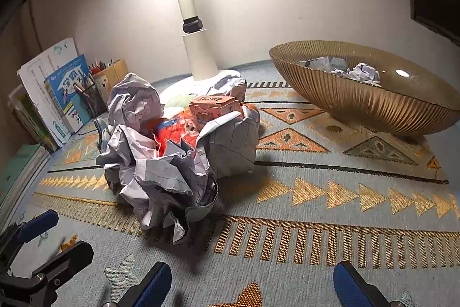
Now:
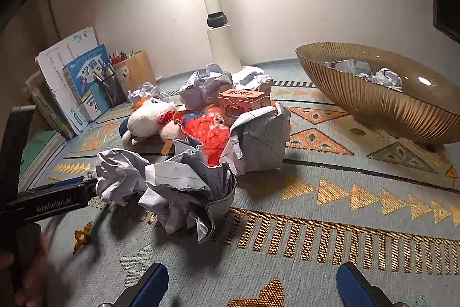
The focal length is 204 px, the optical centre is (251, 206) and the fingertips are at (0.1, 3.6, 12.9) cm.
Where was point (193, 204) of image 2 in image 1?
[173, 205]
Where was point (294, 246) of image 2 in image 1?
[271, 248]
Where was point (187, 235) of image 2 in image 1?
[165, 243]
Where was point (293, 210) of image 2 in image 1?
[268, 212]
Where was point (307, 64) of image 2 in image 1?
[279, 65]
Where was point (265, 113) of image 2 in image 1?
[231, 119]
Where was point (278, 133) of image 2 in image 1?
[245, 138]
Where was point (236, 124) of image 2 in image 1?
[202, 134]
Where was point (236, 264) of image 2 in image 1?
[213, 269]
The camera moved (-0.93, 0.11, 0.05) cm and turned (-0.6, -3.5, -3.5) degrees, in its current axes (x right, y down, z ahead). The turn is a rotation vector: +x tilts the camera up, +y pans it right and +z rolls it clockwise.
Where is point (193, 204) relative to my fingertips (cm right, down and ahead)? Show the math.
In image 1: (173, 205)
Lens distortion: too large to triangulate
Depth by eye ≈ 12.5 cm
Right of the camera = (x − centre x) × depth / focal length = (193 − 251) × 12.5 / 204 = -3.6 cm
Down from the camera = (y − centre y) × depth / focal length = (204 − 206) × 12.5 / 204 = -0.1 cm
Offset = (right, down, depth) − fingertips = (-3.6, -0.1, 12.5) − (0.1, 3.6, 12.9) = (-3.7, -3.7, -0.4) cm
Between the fingers? no
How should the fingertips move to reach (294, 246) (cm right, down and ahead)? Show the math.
In image 1: (271, 248)
Lens distortion: too large to triangulate
Depth by eye ≈ 12.7 cm
Right of the camera ≈ 2.8 cm
Down from the camera ≈ 2.6 cm
Offset = (right, down, depth) − fingertips = (2.8, 2.6, 12.7) − (0.1, 3.6, 12.9) = (2.7, -1.0, -0.2) cm
Between the fingers? maybe
